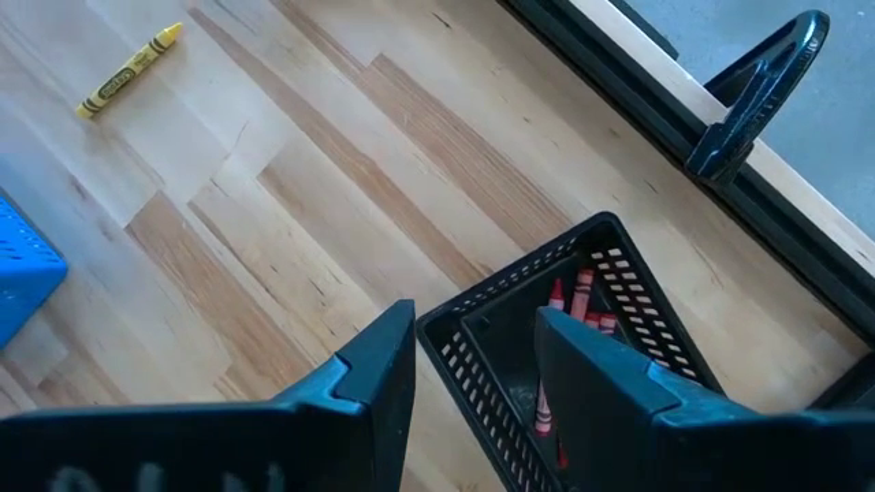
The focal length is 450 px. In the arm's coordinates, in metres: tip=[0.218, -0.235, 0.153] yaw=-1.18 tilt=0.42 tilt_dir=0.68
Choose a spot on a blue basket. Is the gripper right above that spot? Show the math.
Blue basket: pixel (32, 264)
Going straight down, the gripper lands at: (495, 292)
Gap right in the image ≈ -0.285 m
Gap up in the image ≈ 0.014 m
Image right, in the arm's axes = (cos(yaw), sin(yaw)) = (cos(-1.18), sin(-1.18)) = (0.381, -0.925)
Image up, in the arm's axes = (-sin(yaw), cos(yaw)) = (0.925, 0.381)
Move = gap right × image right + gap up × image up = -0.285 × (0.381, -0.925) + 0.014 × (0.925, 0.381) = (-0.096, 0.269) m
New position = tip + move = (0.218, -0.235) + (-0.096, 0.269) = (0.122, 0.034) m
Distance to move = √((-0.096)² + 0.269²) = 0.286 m
Lined up (within 0.02 m)? 0.286 ≥ 0.02, so no
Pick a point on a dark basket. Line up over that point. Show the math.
Dark basket: pixel (475, 334)
Going straight down, the gripper lands at: (495, 292)
Gap right in the image ≈ -0.013 m
Gap up in the image ≈ -0.028 m
Image right, in the arm's axes = (cos(yaw), sin(yaw)) = (cos(-1.18), sin(-1.18)) = (0.381, -0.925)
Image up, in the arm's axes = (-sin(yaw), cos(yaw)) = (0.925, 0.381)
Move = gap right × image right + gap up × image up = -0.013 × (0.381, -0.925) + (-0.028) × (0.925, 0.381) = (-0.031, 0.001) m
New position = tip + move = (0.218, -0.235) + (-0.031, 0.001) = (0.187, -0.234) m
Distance to move = √((-0.031)² + 0.001²) = 0.031 m
Lined up before the move (within 0.02 m)? 0.031 ≥ 0.02, so no
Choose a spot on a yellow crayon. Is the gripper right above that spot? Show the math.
Yellow crayon: pixel (146, 55)
Going straight down, the gripper lands at: (495, 292)
Gap right in the image ≈ -0.229 m
Gap up in the image ≈ 0.153 m
Image right, in the arm's axes = (cos(yaw), sin(yaw)) = (cos(-1.18), sin(-1.18)) = (0.381, -0.925)
Image up, in the arm's axes = (-sin(yaw), cos(yaw)) = (0.925, 0.381)
Move = gap right × image right + gap up × image up = -0.229 × (0.381, -0.925) + 0.153 × (0.925, 0.381) = (0.054, 0.270) m
New position = tip + move = (0.218, -0.235) + (0.054, 0.270) = (0.272, 0.035) m
Distance to move = √(0.054² + 0.270²) = 0.275 m
Lined up (within 0.02 m)? 0.275 ≥ 0.02, so no
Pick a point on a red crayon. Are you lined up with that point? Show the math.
Red crayon: pixel (584, 275)
Going straight down, the gripper lands at: (495, 292)
Gap right in the image ≈ 0.051 m
Gap up in the image ≈ 0.008 m
Image right, in the arm's axes = (cos(yaw), sin(yaw)) = (cos(-1.18), sin(-1.18)) = (0.381, -0.925)
Image up, in the arm's axes = (-sin(yaw), cos(yaw)) = (0.925, 0.381)
Move = gap right × image right + gap up × image up = 0.051 × (0.381, -0.925) + 0.008 × (0.925, 0.381) = (0.027, -0.044) m
New position = tip + move = (0.218, -0.235) + (0.027, -0.044) = (0.245, -0.279) m
Distance to move = √(0.027² + (-0.044)²) = 0.052 m
Lined up (within 0.02 m)? 0.052 ≥ 0.02, so no
